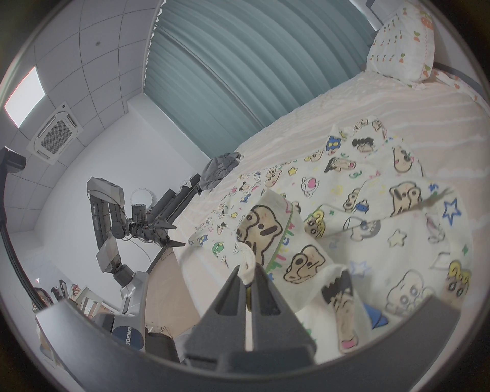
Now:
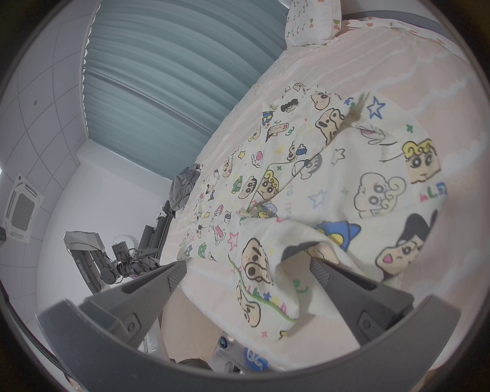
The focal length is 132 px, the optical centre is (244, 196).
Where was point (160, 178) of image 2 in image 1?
[199, 152]
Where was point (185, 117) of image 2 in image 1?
[242, 103]
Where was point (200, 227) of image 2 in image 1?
[224, 225]
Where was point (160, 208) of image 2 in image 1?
[188, 178]
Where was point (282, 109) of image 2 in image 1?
[354, 144]
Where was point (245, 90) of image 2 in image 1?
[310, 97]
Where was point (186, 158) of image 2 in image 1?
[230, 143]
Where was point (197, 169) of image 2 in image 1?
[237, 159]
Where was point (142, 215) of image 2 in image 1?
[169, 179]
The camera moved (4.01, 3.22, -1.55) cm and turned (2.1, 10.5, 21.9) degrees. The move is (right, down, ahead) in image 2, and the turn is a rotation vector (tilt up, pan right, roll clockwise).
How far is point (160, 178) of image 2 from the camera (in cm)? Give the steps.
Same point in image 1: (199, 152)
Lens distortion: too large to triangulate
Depth ≈ 257.3 cm
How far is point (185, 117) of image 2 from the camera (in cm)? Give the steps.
Same point in image 1: (242, 103)
Lens distortion: too large to triangulate
Depth ≈ 149.9 cm
